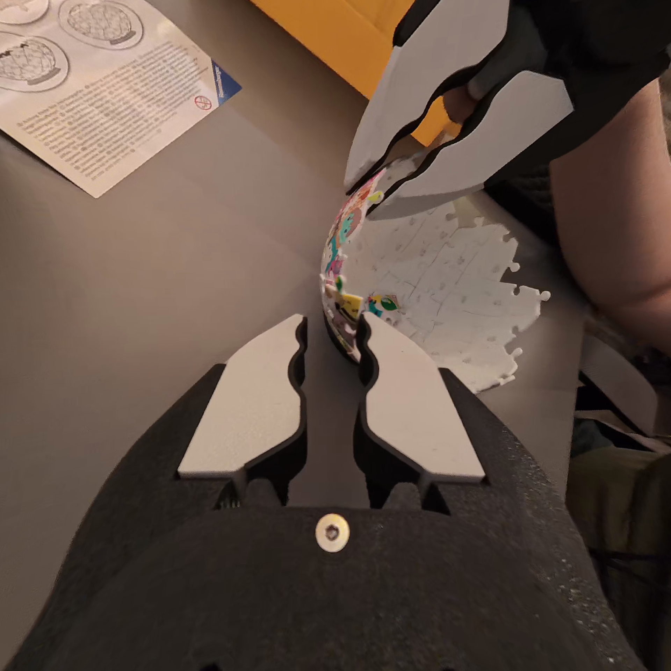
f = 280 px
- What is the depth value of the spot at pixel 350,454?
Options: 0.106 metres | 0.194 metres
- 0.194 metres
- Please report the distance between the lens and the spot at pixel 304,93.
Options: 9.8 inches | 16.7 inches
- 9.8 inches
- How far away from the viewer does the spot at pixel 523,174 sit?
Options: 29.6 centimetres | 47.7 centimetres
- 29.6 centimetres
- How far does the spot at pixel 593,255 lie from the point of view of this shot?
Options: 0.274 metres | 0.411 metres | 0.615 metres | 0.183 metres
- 0.274 metres
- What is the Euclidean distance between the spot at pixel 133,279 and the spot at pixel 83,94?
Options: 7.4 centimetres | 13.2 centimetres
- 13.2 centimetres
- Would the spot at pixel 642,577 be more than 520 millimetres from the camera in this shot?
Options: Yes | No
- No
